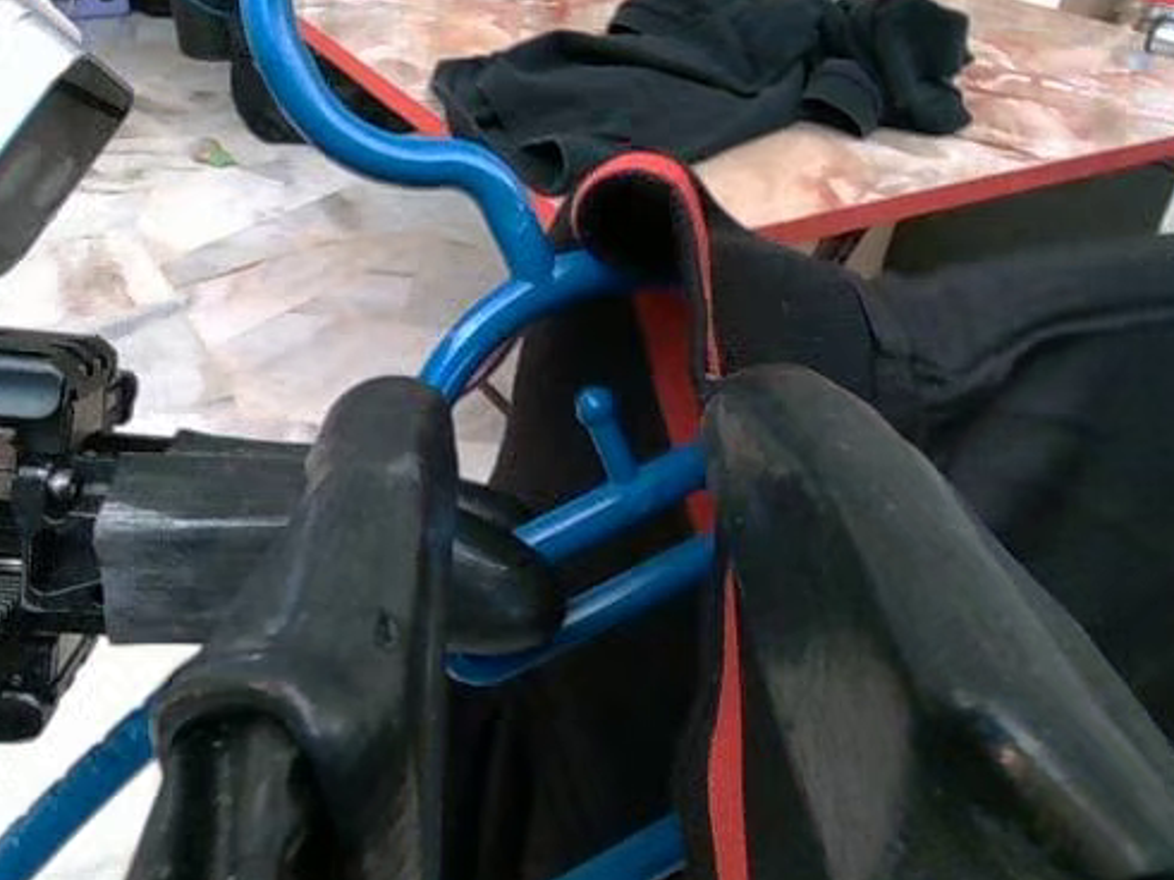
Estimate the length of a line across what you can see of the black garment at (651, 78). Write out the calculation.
True size ≈ 39.0 cm
Edges: (447, 110), (967, 30)
Size in the image = √((967 - 447)² + (110 - 30)²) = 526 px
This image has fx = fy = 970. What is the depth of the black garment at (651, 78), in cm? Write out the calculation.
Distance = focal length × true size / size in the image = 970 × 39.0 / 526 = 71.9 cm
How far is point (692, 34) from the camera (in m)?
0.768
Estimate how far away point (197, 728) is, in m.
0.063
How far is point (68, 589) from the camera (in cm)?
14.5
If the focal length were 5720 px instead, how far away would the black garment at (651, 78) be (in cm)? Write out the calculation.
Distance = focal length × true size / size in the image = 5720 × 39.0 / 526 = 424.1 cm
